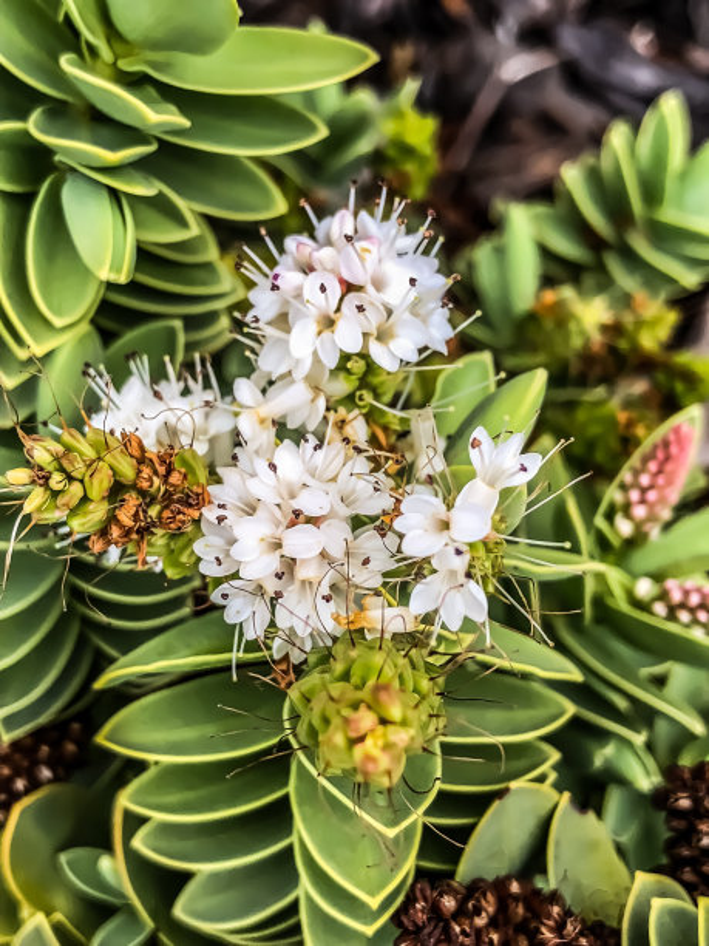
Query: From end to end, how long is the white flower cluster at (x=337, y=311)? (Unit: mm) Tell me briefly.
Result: It's about 30 millimetres long.
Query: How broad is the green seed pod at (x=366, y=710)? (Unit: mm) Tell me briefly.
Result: Close to 15 millimetres.
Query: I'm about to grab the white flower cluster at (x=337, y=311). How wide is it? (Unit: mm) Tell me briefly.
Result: roughly 20 millimetres
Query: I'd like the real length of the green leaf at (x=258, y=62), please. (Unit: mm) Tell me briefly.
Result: I make the green leaf at (x=258, y=62) about 31 millimetres.
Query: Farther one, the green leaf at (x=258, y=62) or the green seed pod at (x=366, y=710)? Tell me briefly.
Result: The more distant is the green leaf.
